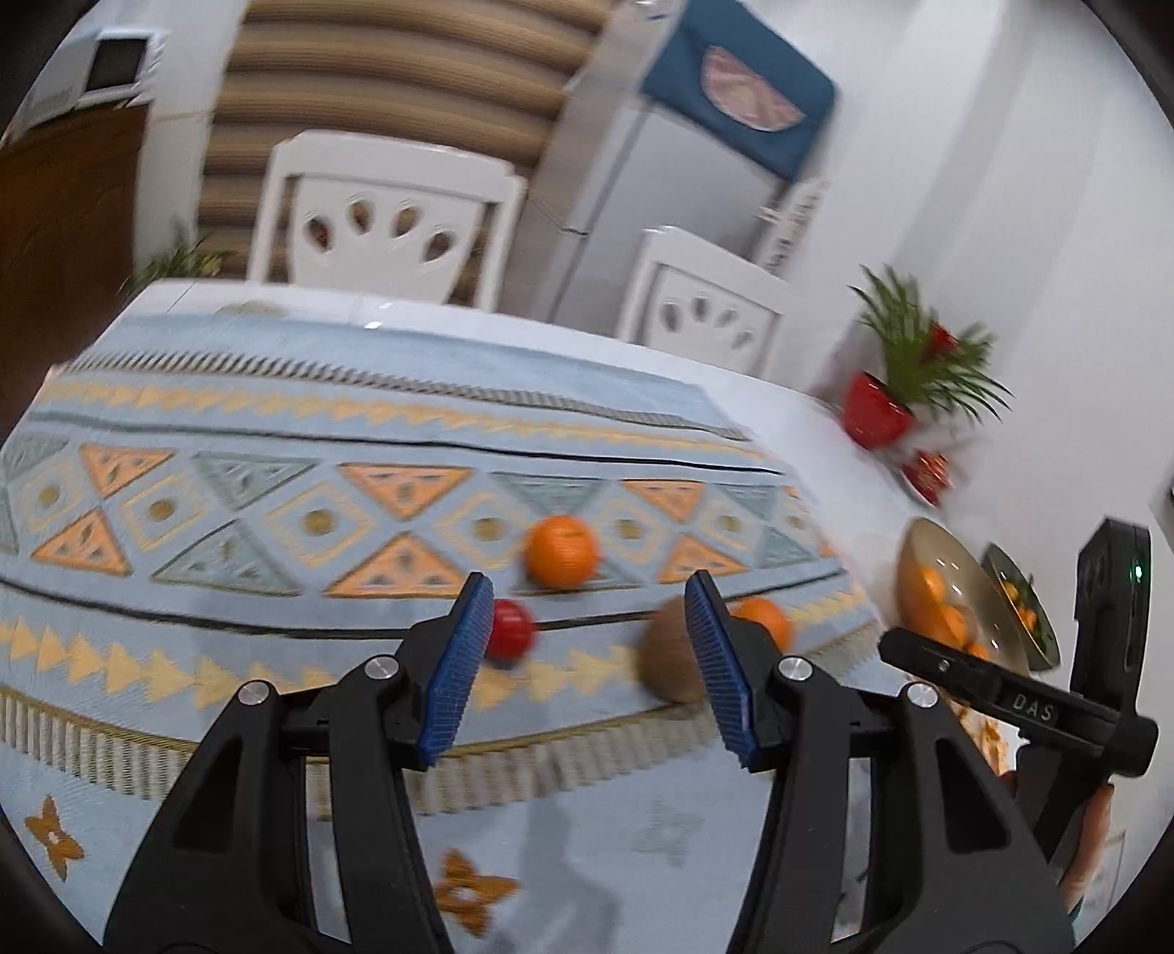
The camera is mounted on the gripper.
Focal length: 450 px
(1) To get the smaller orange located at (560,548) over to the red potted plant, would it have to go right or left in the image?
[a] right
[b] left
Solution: a
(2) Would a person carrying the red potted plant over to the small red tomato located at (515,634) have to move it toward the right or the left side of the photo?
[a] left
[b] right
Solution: a
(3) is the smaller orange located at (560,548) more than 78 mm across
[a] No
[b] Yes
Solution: a
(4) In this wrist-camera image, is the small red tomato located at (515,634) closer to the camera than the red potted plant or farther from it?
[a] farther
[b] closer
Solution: b
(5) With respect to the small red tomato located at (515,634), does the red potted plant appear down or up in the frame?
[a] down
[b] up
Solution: b
